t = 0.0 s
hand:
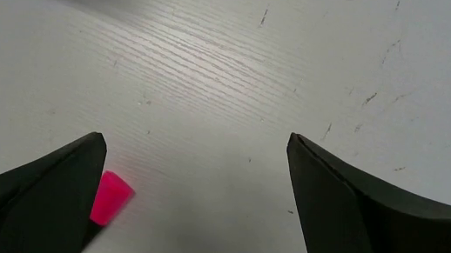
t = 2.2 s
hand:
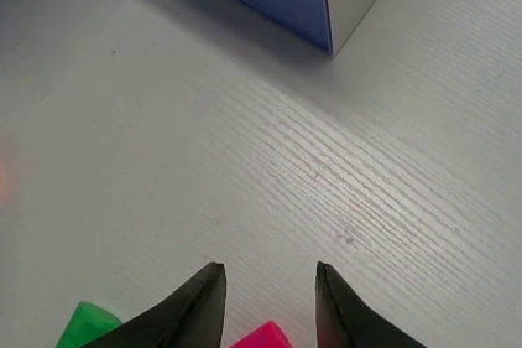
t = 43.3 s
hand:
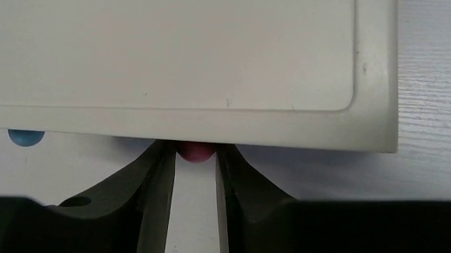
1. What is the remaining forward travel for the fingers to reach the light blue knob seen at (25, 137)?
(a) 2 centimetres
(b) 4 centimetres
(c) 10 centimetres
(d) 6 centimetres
(a)
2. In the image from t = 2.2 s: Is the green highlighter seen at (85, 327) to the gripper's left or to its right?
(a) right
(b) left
(b)
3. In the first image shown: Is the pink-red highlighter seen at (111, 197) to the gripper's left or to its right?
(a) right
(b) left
(b)
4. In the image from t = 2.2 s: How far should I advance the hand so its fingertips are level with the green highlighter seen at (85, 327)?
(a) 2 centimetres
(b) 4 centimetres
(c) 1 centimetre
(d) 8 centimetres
(b)
